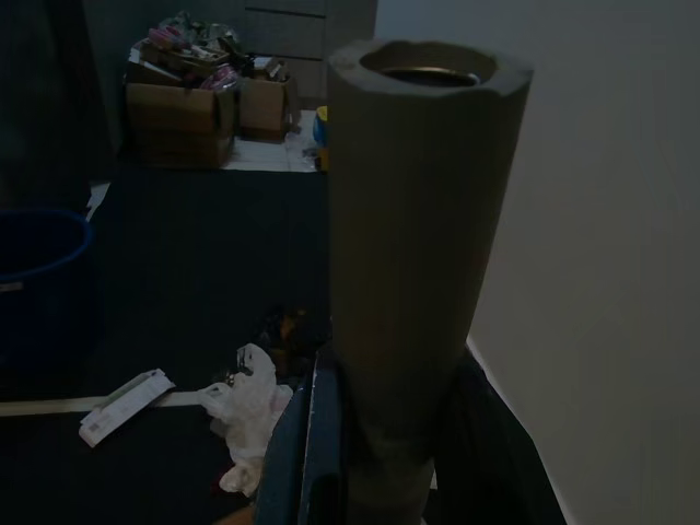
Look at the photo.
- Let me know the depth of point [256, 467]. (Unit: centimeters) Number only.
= 78.4
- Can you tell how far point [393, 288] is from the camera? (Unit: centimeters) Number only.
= 6.2
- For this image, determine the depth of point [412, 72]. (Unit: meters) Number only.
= 0.070
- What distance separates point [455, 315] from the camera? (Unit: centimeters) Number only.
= 6.8
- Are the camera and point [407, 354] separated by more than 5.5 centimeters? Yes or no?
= yes
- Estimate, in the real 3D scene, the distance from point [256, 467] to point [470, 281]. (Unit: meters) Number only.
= 0.828
